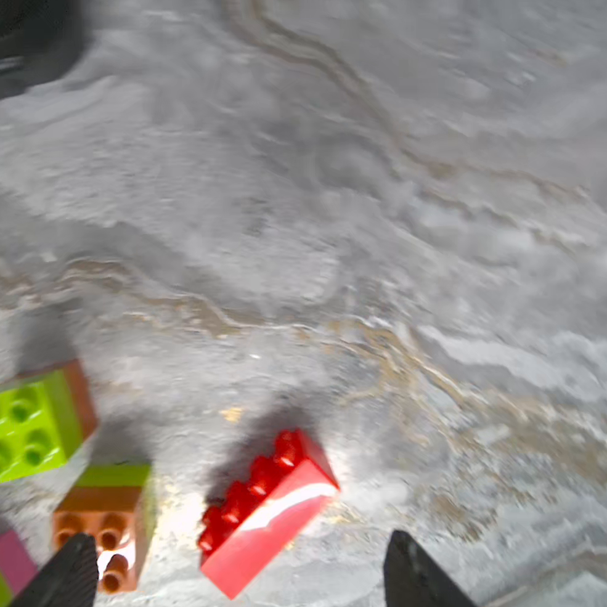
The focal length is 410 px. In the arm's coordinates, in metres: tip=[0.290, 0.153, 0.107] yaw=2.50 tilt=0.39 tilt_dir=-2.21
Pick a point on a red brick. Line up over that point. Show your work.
Red brick: at (268, 510)
Where the gripper would land: (246, 421)
Error right in the image ≈ 0.009 m
Error up in the image ≈ -0.026 m
Image right, in the arm's axes = (cos(yaw), sin(yaw)) = (cos(2.50), sin(2.50)) = (-0.801, 0.598)
Image up, in the arm's axes = (-sin(yaw), cos(yaw)) = (-0.598, -0.801)
Move = error right × image right + error up × image up = 0.009 × (-0.801, 0.598) + (-0.026) × (-0.598, -0.801) = (0.008, 0.026) m
New position = tip + move = (0.290, 0.153) + (0.008, 0.026) = (0.298, 0.179) m
Length of the move = √(0.008² + 0.026²) = 0.027 m
Lined up before moving (within 0.02 m)? 0.027 ≥ 0.02, so no
